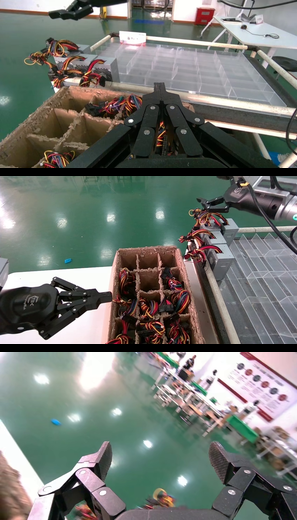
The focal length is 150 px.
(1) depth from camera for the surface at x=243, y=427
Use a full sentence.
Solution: The photo places the surface at x=243, y=427 at a depth of 513 cm.
